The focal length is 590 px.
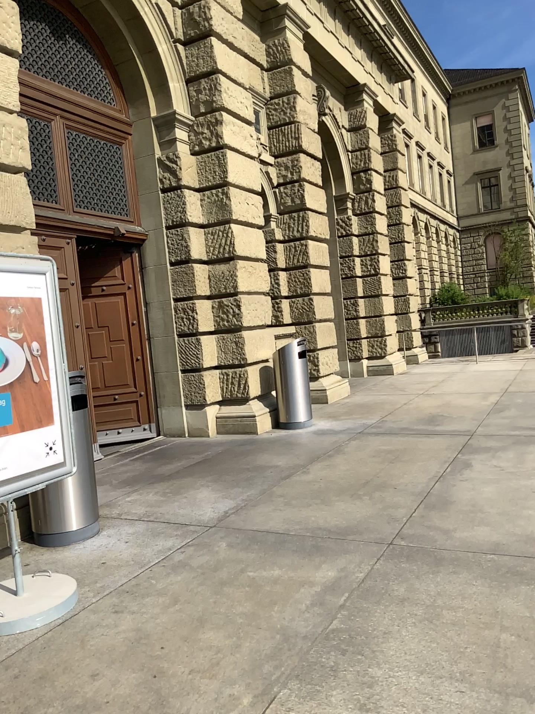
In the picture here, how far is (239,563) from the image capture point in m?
3.72

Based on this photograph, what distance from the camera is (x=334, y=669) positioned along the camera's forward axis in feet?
8.37

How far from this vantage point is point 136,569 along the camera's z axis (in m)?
3.80

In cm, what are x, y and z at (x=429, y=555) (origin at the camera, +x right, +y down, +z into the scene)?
(99, 125, 362)

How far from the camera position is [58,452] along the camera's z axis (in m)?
3.71

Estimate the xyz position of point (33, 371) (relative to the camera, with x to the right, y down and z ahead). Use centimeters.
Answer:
(-140, 13, 358)

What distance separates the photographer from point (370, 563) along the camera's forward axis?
3584 millimetres

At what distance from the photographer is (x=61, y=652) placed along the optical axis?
113 inches

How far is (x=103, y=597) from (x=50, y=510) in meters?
1.13

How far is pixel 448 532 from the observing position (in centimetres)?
388

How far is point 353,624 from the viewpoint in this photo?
2.91 m

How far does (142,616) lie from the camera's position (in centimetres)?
317

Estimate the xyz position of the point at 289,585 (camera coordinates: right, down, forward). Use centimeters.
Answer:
(13, 134, 337)

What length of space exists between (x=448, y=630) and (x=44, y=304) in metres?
2.83
